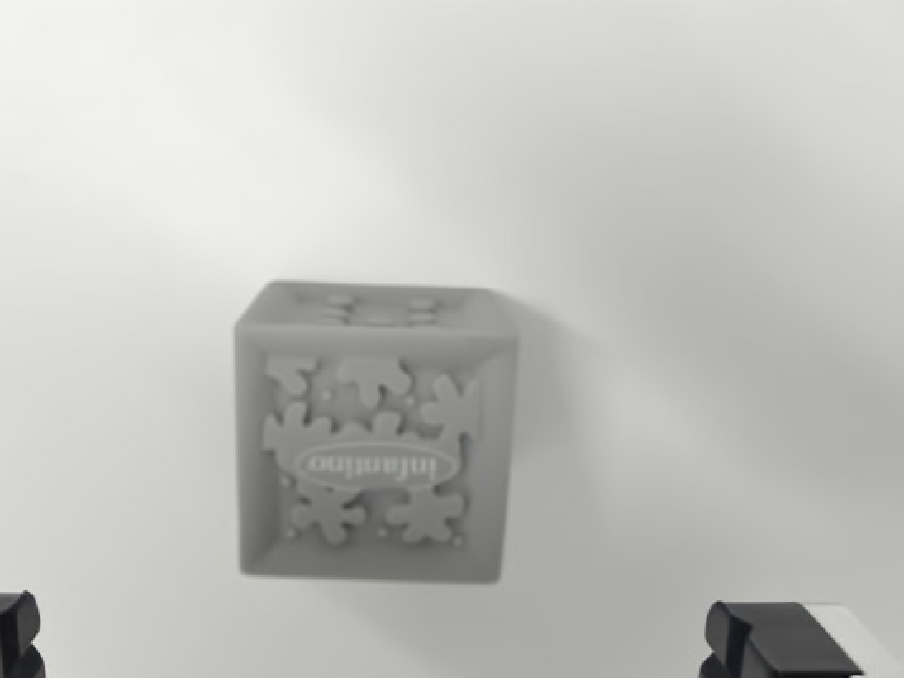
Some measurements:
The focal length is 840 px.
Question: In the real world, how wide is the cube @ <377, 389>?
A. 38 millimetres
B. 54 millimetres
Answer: B. 54 millimetres

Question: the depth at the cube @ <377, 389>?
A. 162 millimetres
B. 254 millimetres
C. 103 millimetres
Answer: A. 162 millimetres

